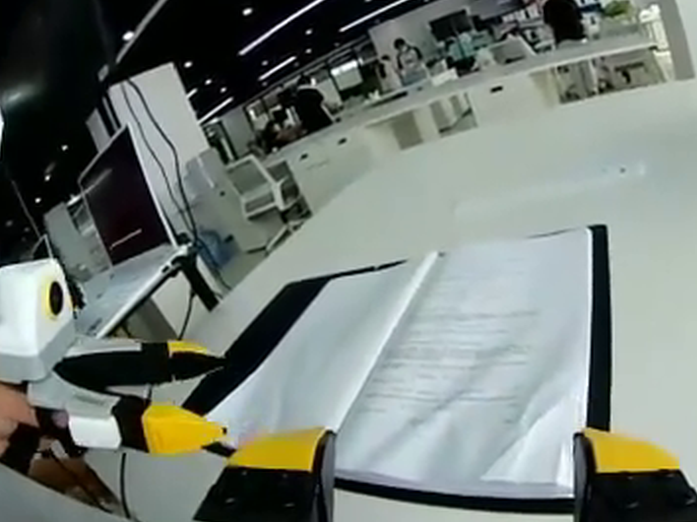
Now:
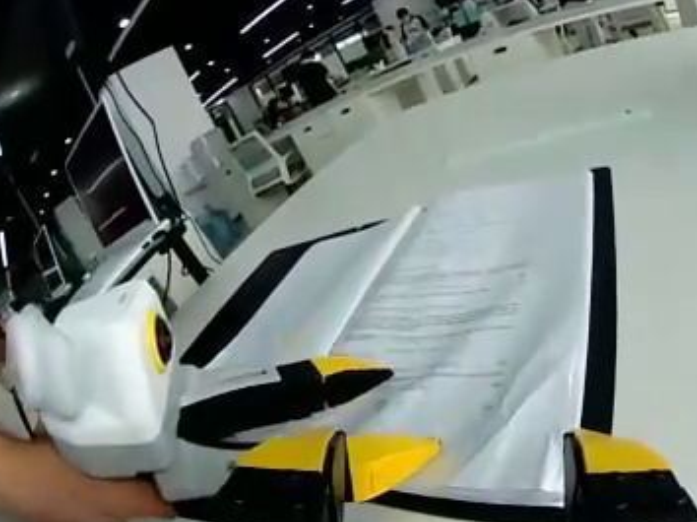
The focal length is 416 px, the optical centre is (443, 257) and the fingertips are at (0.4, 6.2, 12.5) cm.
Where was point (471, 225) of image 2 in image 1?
[486, 274]
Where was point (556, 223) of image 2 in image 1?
[562, 276]
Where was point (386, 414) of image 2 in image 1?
[421, 429]
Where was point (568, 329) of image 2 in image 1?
[573, 364]
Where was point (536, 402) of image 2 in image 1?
[549, 420]
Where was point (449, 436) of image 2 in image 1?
[475, 445]
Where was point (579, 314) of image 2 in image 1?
[582, 351]
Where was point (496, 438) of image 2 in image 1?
[516, 445]
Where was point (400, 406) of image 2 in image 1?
[433, 423]
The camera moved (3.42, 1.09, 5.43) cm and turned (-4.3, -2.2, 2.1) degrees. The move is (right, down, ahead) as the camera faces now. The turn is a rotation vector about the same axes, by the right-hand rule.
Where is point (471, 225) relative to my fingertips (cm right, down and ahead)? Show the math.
Same point in image 1: (486, 274)
Lens distortion: small
With the camera's turn undone = (486, 274) rotated by (4.3, 2.2, -2.1) degrees = (502, 241)
Disparity in x = 502 − 471 = 31 px
Pixels from centre = 502 − 443 = 59 px
Depth = (focal length × move right − pixels from centre × move ahead) / disparity = (416 × 3.42 − 59 × 5.43) / 31 = (1422.72 − 320.37) / 31 = 1102.35 / 31 = 35.6 cm
Right of the camera = (x − centre x) × depth / focal length = (471 − 443) × 35.6 / 416 = 2.4 cm
Down from the camera = (y − centre y) × depth / focal length = (225 − 257) × 35.6 / 416 = -2.7 cm
Offset = (right, down, depth) − fingertips = (2.4, -2.7, 35.6) − (0.4, 6.2, 12.5) = (2.0, -8.9, 23.1) cm
Between the fingers? no
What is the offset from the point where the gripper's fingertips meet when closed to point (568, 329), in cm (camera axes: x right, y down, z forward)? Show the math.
Same point in image 1: (573, 364)
Lens distortion: too large to triangulate
Estimated depth ≈ 21.6 cm
Right of the camera ≈ 6.7 cm
Down from the camera ≈ 3.9 cm
Offset = (right, down, depth) − fingertips = (6.7, 3.9, 21.6) − (0.4, 6.2, 12.5) = (6.3, -2.3, 9.1) cm
Between the fingers? no
